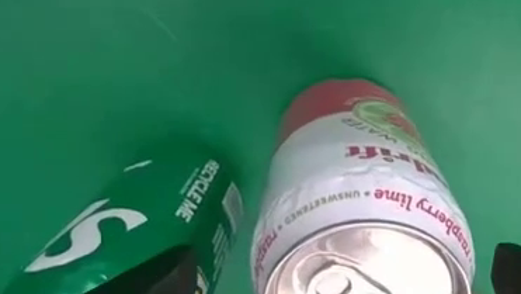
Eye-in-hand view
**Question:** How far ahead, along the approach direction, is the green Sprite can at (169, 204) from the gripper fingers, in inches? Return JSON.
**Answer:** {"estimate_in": 2.6}

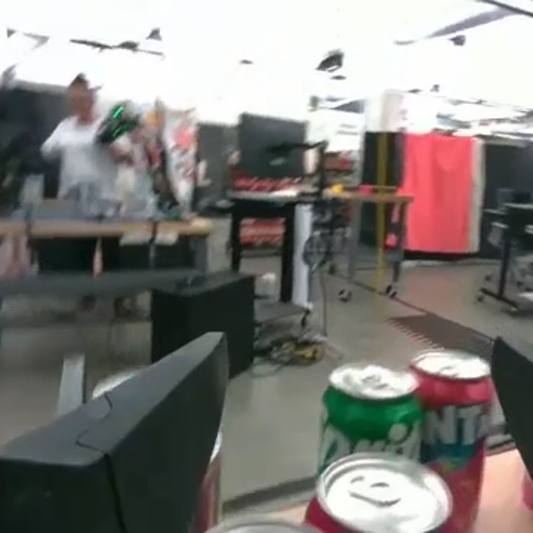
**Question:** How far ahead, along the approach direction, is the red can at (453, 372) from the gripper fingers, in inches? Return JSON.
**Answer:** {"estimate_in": 7.8}

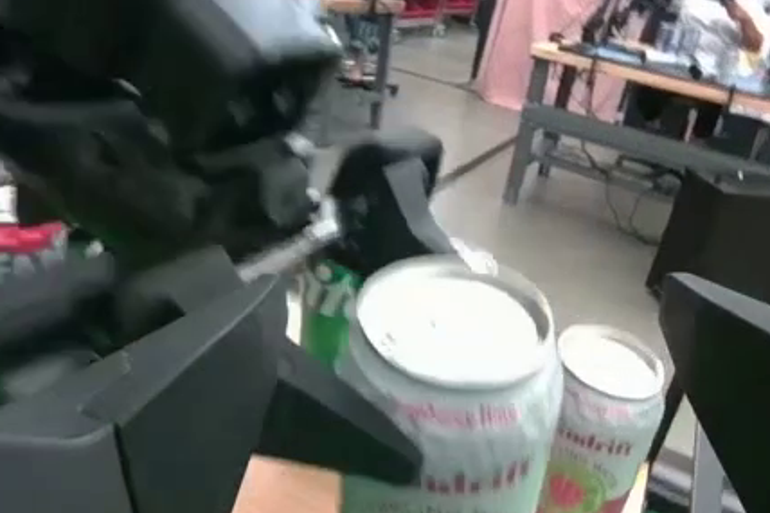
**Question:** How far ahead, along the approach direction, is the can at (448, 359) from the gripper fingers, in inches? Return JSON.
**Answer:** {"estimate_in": 1.2}

